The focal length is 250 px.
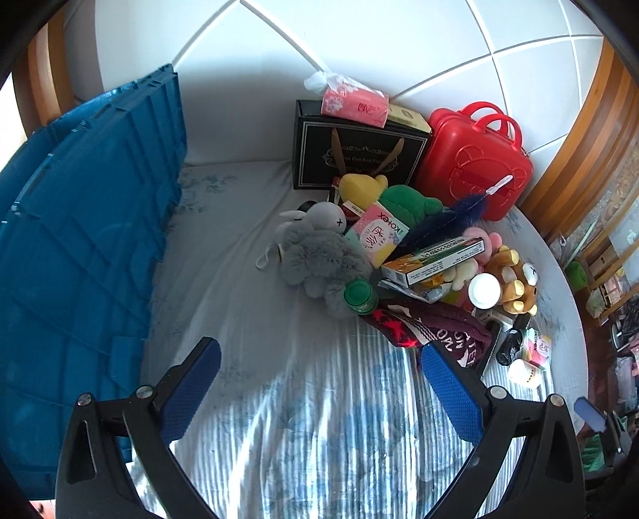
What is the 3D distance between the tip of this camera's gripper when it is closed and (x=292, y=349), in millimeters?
237

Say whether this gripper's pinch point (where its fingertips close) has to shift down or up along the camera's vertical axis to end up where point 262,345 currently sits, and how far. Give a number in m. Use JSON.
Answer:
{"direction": "down", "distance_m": 0.077}

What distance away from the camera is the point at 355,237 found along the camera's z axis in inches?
14.22

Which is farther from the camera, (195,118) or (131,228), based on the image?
(195,118)

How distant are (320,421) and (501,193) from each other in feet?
2.012

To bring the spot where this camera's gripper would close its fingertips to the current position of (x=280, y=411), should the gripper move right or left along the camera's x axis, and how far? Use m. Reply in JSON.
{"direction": "left", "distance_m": 0.053}

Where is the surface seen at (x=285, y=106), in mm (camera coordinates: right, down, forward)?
(-75, -371, 466)

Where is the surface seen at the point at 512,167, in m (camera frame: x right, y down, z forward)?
(0.439, -0.232, 0.389)

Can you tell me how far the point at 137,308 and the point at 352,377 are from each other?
0.313 metres

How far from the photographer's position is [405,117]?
40.5cm

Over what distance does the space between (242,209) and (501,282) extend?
1.712 feet

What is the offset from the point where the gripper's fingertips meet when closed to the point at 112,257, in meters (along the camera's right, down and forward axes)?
(-0.218, -0.048, 0.063)

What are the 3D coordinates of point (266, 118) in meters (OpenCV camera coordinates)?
(-0.121, -0.353, 0.487)

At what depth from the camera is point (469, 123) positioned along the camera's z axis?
0.368 m

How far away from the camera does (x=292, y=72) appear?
1.302 ft

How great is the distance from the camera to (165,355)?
31.4cm

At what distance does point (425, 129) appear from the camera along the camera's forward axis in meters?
0.403

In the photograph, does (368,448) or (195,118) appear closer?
(368,448)

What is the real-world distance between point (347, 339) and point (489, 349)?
264 millimetres

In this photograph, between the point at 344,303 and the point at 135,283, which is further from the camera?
the point at 344,303

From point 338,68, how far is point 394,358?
57.5 cm

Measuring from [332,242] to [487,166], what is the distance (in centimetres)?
39.9

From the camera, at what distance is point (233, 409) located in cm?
29.5

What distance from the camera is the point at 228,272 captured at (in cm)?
40.1

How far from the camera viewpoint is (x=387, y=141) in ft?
1.358
